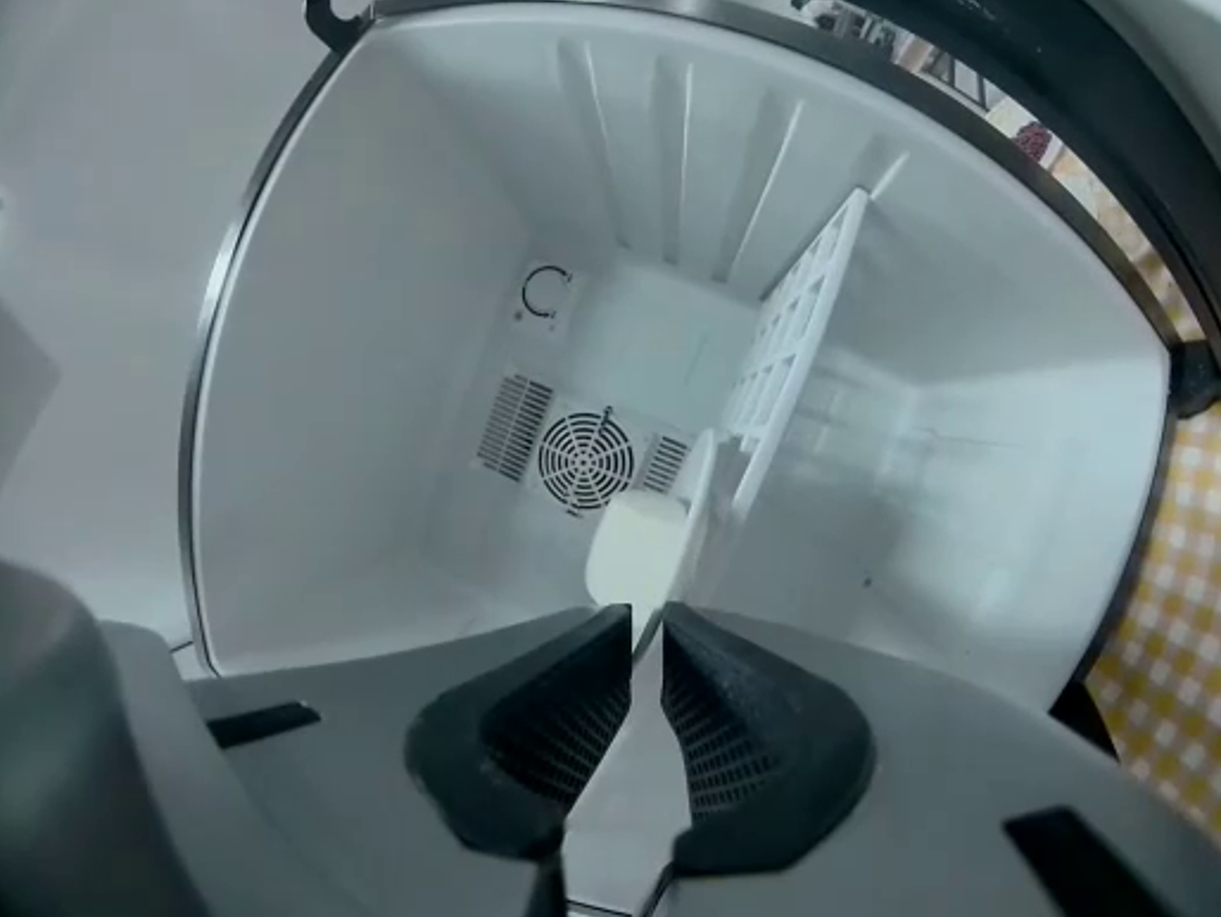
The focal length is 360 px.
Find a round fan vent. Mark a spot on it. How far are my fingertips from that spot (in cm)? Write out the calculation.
Where the fingertips would meet: pixel (621, 600), depth ≈ 10.7 cm
Round fan vent: pixel (585, 459), depth ≈ 29.2 cm
Forward = object depth - fingertip depth = 29.2 - 10.7 = 18.5 cm
Right of the fingertips ≈ -4.1 cm
Down from the fingertips ≈ -2.9 cm
Total distance = sqrt(forward^2 + right^2 + down^2) = sqrt(18.5^2 + (-4.1)^2 + (-2.9)^2) = 19.2 cm
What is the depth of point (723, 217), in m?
0.180
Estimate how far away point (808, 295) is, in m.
0.138
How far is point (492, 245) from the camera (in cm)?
25.3
